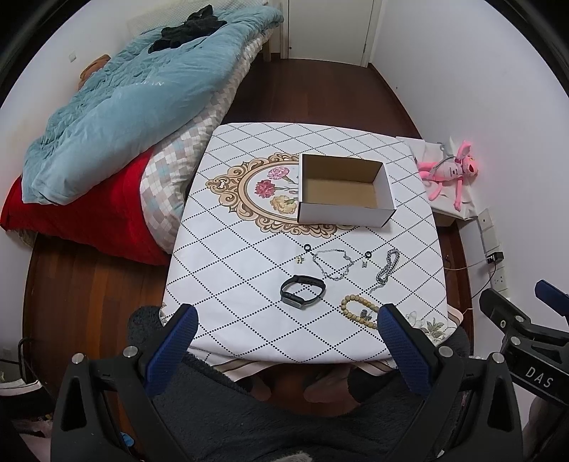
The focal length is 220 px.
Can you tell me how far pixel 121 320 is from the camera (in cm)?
71.3

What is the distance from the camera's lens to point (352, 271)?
38.3 centimetres

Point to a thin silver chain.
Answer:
(332, 263)

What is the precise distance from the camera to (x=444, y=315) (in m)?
0.34

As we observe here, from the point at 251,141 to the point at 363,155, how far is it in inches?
11.40

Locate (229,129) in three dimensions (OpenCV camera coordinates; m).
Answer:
(-0.156, -0.310, 0.534)

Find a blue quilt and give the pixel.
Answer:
(124,95)

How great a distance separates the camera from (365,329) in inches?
13.44

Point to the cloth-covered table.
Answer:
(248, 284)

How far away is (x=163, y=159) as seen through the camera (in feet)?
1.47

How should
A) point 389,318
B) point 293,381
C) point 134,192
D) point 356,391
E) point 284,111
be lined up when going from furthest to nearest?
point 284,111 > point 293,381 > point 356,391 > point 134,192 > point 389,318

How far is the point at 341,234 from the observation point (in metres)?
0.41

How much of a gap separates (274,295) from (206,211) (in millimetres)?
220

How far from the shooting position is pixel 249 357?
0.33 meters

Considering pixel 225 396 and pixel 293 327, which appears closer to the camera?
pixel 225 396

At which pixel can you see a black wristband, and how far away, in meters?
(302, 290), 0.370 meters

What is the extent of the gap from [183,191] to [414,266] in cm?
55.5

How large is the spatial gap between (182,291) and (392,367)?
444mm

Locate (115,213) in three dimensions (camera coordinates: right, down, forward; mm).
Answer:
(-447, -74, 437)

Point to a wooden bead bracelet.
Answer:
(359, 313)

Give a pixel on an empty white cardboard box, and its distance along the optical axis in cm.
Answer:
[345, 189], 45.1 cm

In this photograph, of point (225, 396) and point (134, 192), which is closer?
point (225, 396)

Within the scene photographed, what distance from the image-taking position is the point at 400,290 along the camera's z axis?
0.37 m
